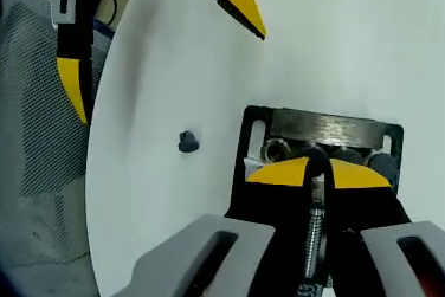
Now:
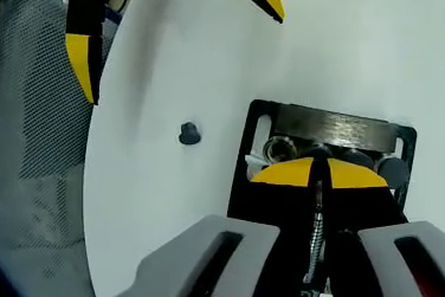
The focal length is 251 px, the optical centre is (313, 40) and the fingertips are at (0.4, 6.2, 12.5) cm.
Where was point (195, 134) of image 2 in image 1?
[194, 142]
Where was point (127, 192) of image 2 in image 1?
[129, 201]
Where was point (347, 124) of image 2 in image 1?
[336, 124]
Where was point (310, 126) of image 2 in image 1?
[303, 127]
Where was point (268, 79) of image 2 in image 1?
[258, 87]
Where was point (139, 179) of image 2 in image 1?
[140, 188]
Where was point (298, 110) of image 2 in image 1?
[291, 114]
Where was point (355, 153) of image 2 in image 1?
[346, 150]
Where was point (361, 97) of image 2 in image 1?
[347, 98]
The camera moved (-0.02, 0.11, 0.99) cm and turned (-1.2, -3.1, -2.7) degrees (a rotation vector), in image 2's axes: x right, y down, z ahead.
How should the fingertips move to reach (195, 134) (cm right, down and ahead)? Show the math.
Same point in image 1: (194, 142)
Lens distortion: too large to triangulate
Depth ≈ 17.9 cm
Right of the camera ≈ -9.6 cm
Down from the camera ≈ 7.8 cm
From the fingertips = (right, down, depth) - fingertips = (-9.6, 7.8, 17.9) - (0.4, 6.2, 12.5) = (-10.0, 1.6, 5.4) cm
If I closed now, would that point be between the fingertips? no
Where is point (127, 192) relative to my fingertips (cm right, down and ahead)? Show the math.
Same point in image 1: (129, 201)
Lens distortion: too large to triangulate
Depth ≈ 16.1 cm
Right of the camera ≈ -18.3 cm
Down from the camera ≈ 15.0 cm
From the fingertips = (right, down, depth) - fingertips = (-18.3, 15.0, 16.1) - (0.4, 6.2, 12.5) = (-18.7, 8.8, 3.6) cm
If I closed now, would that point be between the fingertips? no
